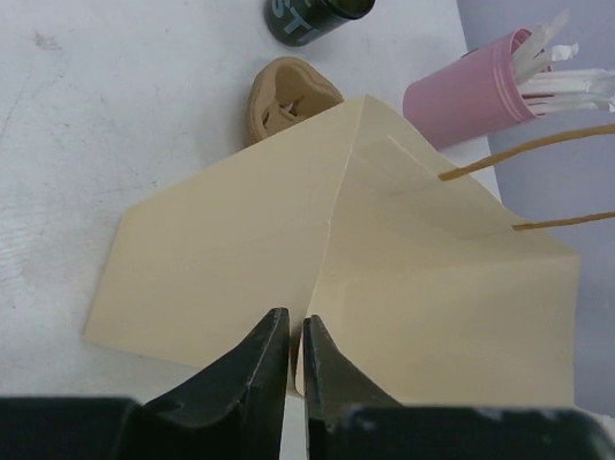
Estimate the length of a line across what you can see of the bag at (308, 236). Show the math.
Real span: about 33.7 cm
Opposite edges: (133, 206), (577, 282)
Apparent span = sqrt((577 - 133)^2 + (282 - 206)^2) = 450 px
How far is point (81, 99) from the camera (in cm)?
37.5
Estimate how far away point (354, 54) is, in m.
0.576
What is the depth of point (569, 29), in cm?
66.8
